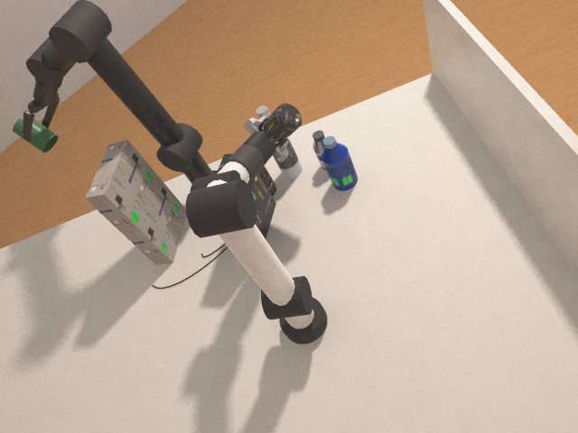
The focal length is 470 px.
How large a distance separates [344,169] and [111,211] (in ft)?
1.88

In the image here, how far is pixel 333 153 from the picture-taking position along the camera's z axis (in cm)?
113.9

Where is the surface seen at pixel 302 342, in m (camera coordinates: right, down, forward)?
(0.030, 0.266, 0.991)

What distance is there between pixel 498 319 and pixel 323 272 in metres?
0.38

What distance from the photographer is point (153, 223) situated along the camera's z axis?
1.23 metres

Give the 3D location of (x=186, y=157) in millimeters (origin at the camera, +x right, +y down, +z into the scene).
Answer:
(-267, -154, 1223)

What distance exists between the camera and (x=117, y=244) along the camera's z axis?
1.41m

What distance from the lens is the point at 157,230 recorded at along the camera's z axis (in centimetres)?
123.5

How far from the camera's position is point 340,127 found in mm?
1378

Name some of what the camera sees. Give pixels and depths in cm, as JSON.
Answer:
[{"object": "jar", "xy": [281, 124], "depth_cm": 103.1}, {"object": "bottle", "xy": [339, 164], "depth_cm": 115.0}, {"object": "mug", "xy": [38, 135], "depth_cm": 143.6}, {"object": "box", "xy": [137, 202], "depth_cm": 117.3}]

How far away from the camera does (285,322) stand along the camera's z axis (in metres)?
1.01

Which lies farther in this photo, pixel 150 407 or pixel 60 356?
pixel 60 356

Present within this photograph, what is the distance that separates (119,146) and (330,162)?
20.66 inches

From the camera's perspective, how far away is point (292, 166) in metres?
1.29

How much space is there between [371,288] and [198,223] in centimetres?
47.7

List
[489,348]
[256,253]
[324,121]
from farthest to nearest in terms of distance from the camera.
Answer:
[324,121] → [489,348] → [256,253]

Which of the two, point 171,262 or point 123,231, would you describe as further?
point 171,262

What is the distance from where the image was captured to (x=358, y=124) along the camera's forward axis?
1.36 m
